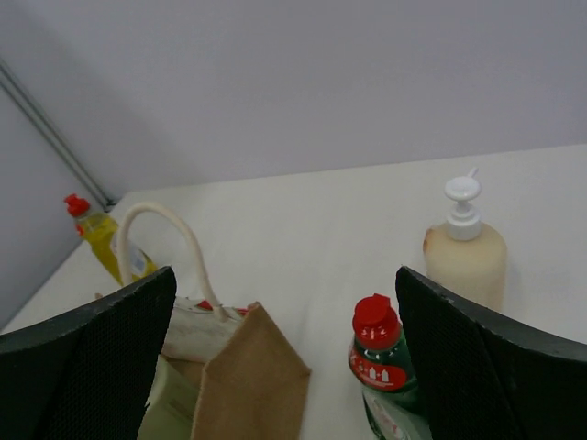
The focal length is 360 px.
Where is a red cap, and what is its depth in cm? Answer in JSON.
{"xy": [376, 323], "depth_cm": 22.1}
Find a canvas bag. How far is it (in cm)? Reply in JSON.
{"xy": [231, 352], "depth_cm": 30.7}
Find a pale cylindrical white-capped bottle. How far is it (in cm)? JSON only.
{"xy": [465, 251], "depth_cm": 33.3}
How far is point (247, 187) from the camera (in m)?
0.792
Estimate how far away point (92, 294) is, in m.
0.676
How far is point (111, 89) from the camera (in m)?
0.744
